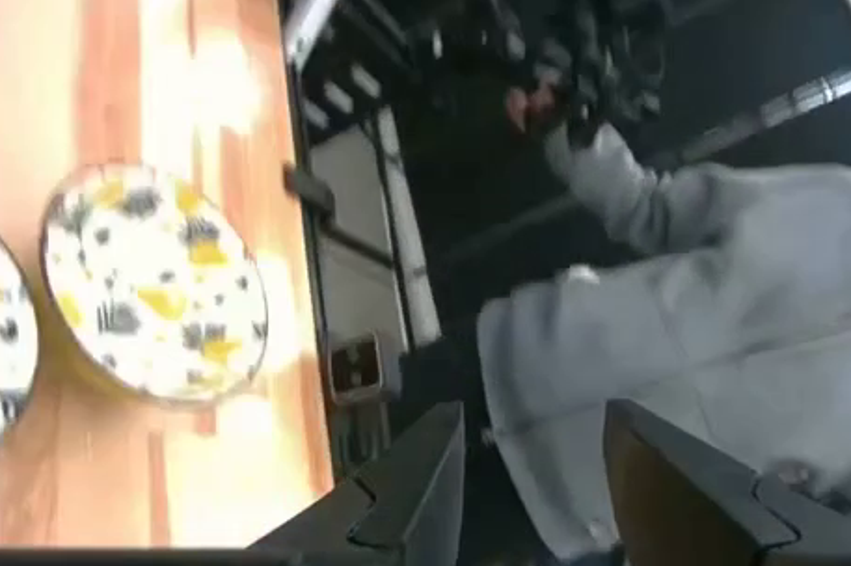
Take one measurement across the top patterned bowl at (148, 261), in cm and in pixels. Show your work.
True size ≈ 11.9 cm
Opposite edges: (86, 170), (220, 394)
Size in pixels = √((220 − 86)² + (394 − 170)²) = 261 px
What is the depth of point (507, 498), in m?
0.730
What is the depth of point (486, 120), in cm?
254.2
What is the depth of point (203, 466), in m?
0.339
